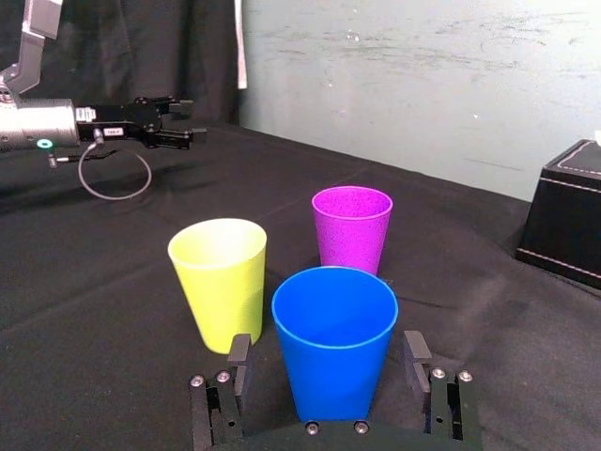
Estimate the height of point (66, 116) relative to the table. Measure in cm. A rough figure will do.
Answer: Its height is 12 cm.
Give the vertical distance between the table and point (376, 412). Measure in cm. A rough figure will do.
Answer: Its height is 0 cm.
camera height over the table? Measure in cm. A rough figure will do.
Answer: The camera is at 20 cm.
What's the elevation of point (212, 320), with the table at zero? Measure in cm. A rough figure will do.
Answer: It's 4 cm up.
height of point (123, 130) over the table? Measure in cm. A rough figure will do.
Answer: Its height is 10 cm.
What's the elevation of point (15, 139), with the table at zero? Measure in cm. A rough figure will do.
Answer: Its height is 10 cm.
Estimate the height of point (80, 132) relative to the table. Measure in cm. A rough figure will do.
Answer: It's 10 cm up.
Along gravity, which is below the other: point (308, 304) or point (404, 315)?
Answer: It's point (404, 315).
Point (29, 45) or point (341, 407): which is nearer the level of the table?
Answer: Point (341, 407) is lower.
